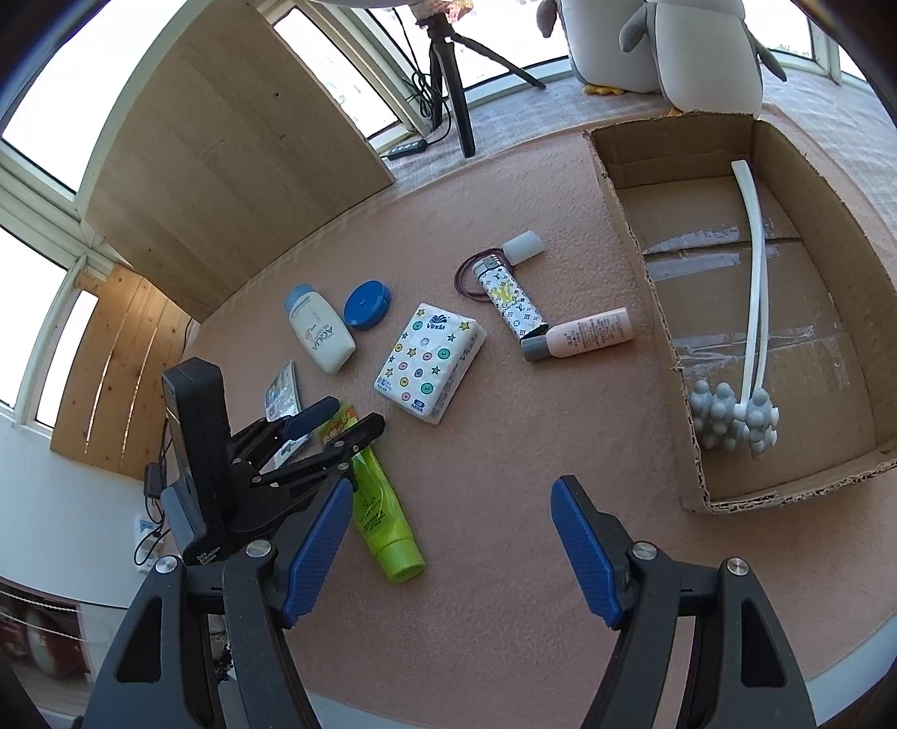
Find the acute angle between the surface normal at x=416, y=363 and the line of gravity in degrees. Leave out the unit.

1

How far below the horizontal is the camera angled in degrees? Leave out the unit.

53

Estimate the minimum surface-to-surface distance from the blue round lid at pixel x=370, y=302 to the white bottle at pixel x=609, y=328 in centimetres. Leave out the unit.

14

